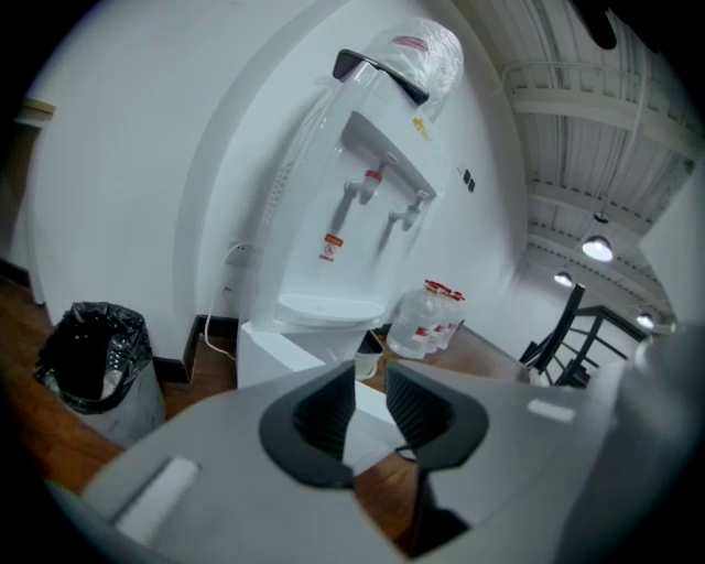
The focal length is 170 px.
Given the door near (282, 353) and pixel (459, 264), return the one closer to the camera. The door near (282, 353)
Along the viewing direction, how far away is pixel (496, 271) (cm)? 211.8 centimetres
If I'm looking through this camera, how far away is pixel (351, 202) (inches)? 9.9 inches
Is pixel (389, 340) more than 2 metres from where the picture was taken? No
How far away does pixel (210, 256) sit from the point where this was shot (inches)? 18.1 inches
